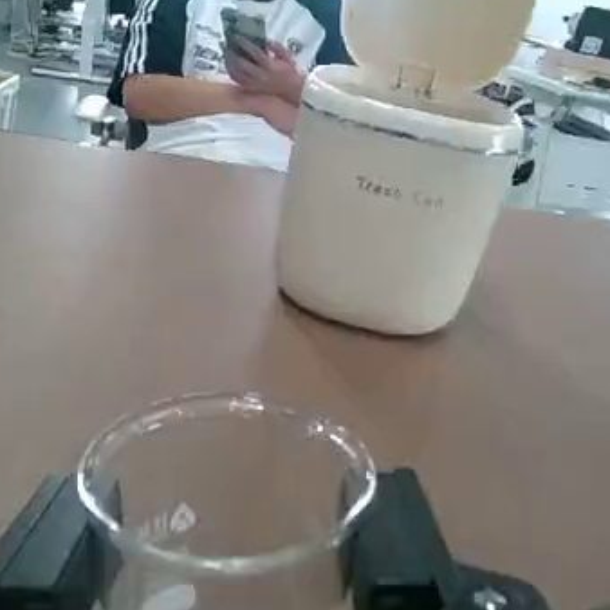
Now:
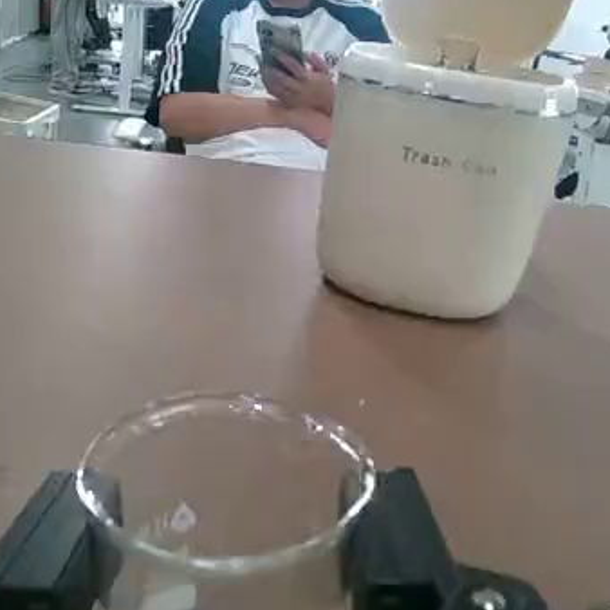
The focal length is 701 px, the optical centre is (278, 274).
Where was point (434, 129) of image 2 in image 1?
[386, 162]
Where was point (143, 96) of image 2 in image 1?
[105, 63]
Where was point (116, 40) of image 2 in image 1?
[78, 2]
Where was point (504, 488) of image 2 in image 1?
[435, 508]
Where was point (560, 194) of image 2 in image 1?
[516, 180]
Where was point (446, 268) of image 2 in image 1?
[395, 289]
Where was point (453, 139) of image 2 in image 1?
[405, 173]
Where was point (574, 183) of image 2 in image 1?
[530, 169]
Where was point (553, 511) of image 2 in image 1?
[477, 531]
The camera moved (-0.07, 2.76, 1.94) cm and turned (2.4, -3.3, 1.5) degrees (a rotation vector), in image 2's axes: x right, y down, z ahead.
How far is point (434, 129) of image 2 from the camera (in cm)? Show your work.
Match in image 1: (386, 162)
Lens distortion: small
Without the rotation = (386, 162) rotated by (-2.4, 3.3, -1.5) degrees = (424, 188)
Shift in y = 188 - 129 = 59 px
Pixels from centre = 188 - 274 = -86 px
Depth = (focal length × move down - pixels from centre × move ahead) / shift = (701 × 2.76 - (-86) × 1.94) / 59 = (1934.76 - (-166.84)) / 59 = 2101.6 / 59 = 35.6 cm
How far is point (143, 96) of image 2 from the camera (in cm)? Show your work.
Match in image 1: (105, 63)
Lens distortion: small
Without the rotation = (105, 63) rotated by (-2.4, 3.3, -1.5) degrees = (144, 101)
Shift in y = 101 - 96 = 5 px, too small to triangulate
Depth ≈ 487.8 cm
